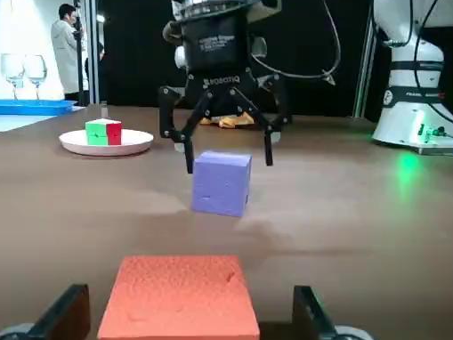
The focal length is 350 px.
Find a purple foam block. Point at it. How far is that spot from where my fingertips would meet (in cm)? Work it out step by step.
Where the fingertips would meet: at (193, 290), depth ≈ 15.6 cm
Purple foam block: at (221, 183), depth ≈ 39.0 cm
Ahead = object depth - fingertip depth = 39.0 - 15.6 = 23.4 cm
Right of the fingertips ≈ 1.9 cm
Down from the fingertips ≈ -4.5 cm
Straight-line distance = sqrt(ahead^2 + right^2 + down^2) = sqrt(23.4^2 + 1.9^2 + (-4.5)^2) = 23.9 cm
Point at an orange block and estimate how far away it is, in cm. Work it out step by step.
Pixel: (179, 317)
Opposite edges: (101, 321), (256, 321)
Size in the image = 256 - 101 = 155 px
Real size ≈ 6.0 cm
Depth = focal length * real size / size in the image = 350 * 6.0 / 155 = 13.5 cm
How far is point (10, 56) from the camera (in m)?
1.27
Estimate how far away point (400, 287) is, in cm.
27.4
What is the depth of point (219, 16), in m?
0.37
